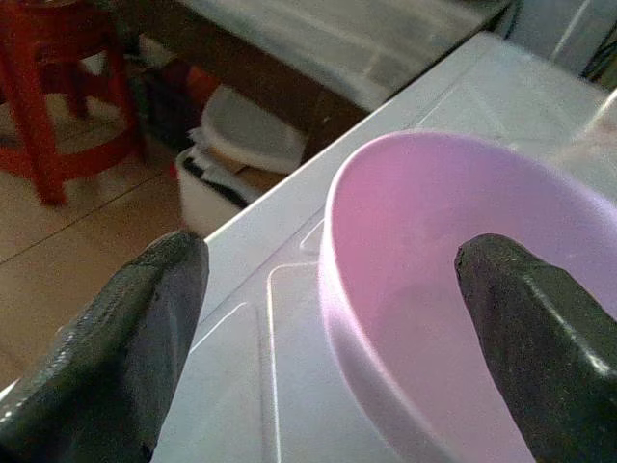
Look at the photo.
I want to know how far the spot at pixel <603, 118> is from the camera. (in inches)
17.3in.
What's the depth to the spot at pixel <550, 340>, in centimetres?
6.4cm.
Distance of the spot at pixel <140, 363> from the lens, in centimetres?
6.3cm.
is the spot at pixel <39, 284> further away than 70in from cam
No.
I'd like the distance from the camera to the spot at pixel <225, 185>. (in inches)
34.0in.
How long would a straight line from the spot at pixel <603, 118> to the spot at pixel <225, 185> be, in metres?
0.670m.
